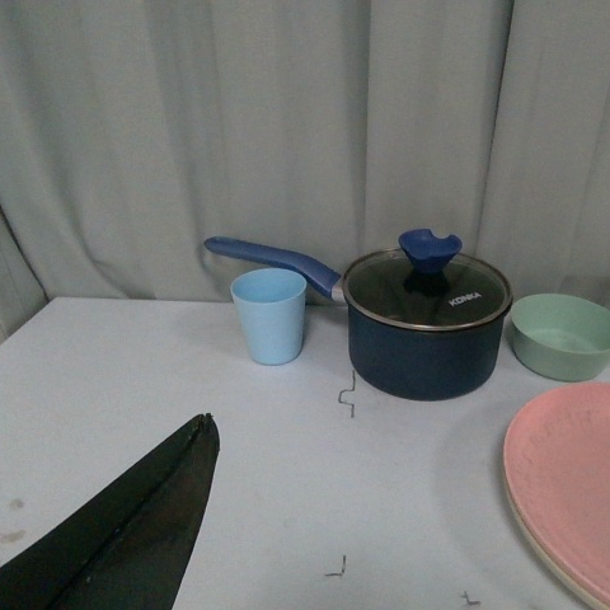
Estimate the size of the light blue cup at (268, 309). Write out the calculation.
Actual size ≈ 10.2 cm
Opposite edges: (268, 268), (268, 364)
Size in pixels = 364 − 268 = 96 px
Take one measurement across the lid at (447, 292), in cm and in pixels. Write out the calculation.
Actual size ≈ 16.6 cm
Opposite edges: (343, 284), (511, 298)
Size in pixels = √((511 − 343)² + (298 − 284)²) = 169 px
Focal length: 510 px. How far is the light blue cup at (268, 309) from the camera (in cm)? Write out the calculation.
Depth = focal length × actual size / size in pixels = 510 × 10.2 / 96 = 54.2 cm
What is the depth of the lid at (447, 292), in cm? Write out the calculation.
Depth = focal length × actual size / size in pixels = 510 × 16.6 / 169 = 50.1 cm
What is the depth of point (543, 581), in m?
0.336
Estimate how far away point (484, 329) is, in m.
0.464
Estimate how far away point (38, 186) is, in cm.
54.1
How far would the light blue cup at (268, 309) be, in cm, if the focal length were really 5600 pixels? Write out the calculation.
Depth = focal length × actual size / size in pixels = 5600 × 10.2 / 96 = 595.0 cm
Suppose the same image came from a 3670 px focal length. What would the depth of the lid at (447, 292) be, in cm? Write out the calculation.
Depth = focal length × actual size / size in pixels = 3670 × 16.6 / 169 = 360.5 cm
